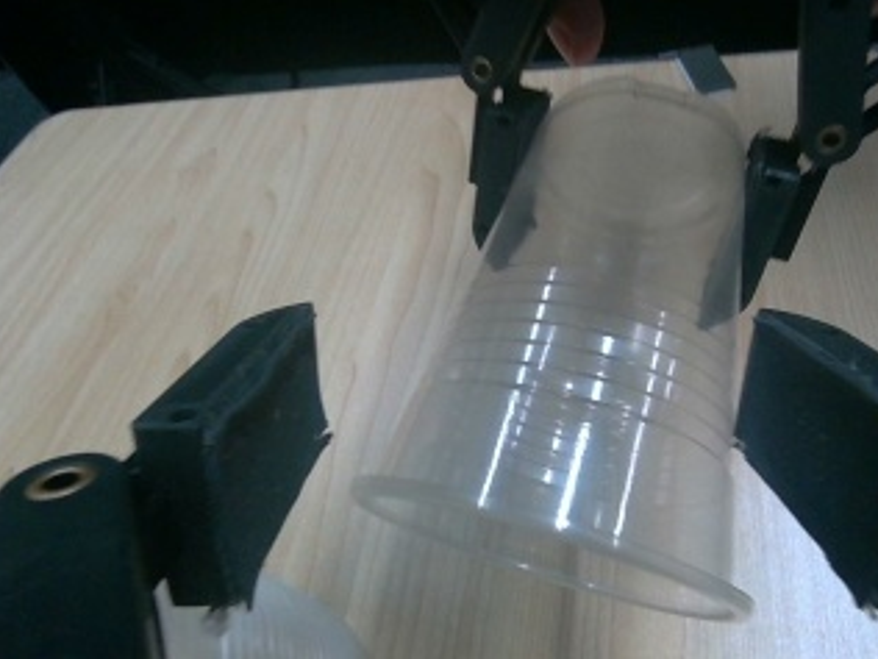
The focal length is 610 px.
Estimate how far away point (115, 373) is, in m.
0.304
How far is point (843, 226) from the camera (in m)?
0.269
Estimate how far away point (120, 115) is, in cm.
46.3
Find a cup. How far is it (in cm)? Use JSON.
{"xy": [554, 468], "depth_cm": 8.1}
